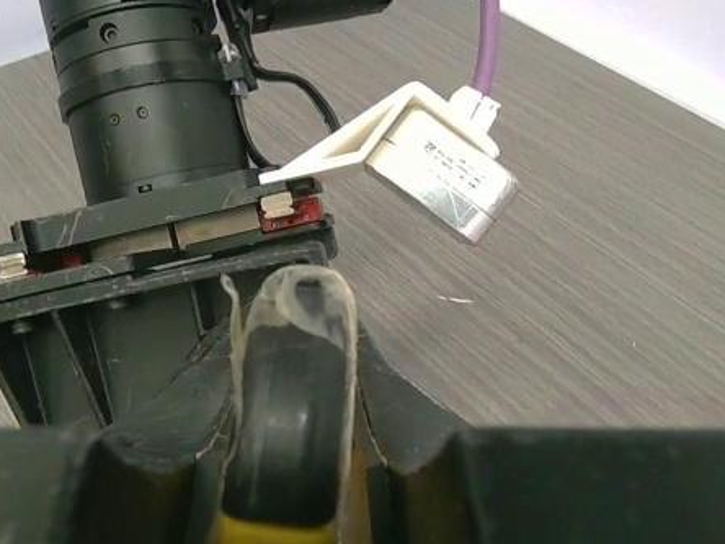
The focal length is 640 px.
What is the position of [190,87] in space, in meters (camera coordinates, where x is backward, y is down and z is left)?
(-0.191, -0.057, 0.053)

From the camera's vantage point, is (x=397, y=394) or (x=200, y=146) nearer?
(x=397, y=394)

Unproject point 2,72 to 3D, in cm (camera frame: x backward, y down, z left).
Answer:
(-52.5, -17.3, 31.3)

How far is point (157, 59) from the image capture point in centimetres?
18.6

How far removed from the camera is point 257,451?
0.064 metres

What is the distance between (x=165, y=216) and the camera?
175 millimetres

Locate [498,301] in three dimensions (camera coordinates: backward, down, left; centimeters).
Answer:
(-42.0, 1.9, -8.7)

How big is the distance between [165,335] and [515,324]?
0.902 feet

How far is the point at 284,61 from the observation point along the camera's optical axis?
57.1 centimetres

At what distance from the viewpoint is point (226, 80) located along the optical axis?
20.0 centimetres

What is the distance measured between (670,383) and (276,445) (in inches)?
15.10

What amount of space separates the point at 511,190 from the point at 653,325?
278 mm

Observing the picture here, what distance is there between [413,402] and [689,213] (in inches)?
18.42

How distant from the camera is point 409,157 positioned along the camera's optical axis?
182 mm

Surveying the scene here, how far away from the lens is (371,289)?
41.6 centimetres

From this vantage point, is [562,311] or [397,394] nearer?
[397,394]

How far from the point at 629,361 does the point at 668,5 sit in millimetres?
361

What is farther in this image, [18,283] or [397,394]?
[18,283]

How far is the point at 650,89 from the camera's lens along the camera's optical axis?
596 millimetres

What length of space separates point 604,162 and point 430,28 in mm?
227

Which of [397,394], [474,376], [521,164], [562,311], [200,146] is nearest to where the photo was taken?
[397,394]

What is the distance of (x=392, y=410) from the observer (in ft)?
0.294

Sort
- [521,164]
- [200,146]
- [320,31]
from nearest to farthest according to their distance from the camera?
[200,146]
[521,164]
[320,31]
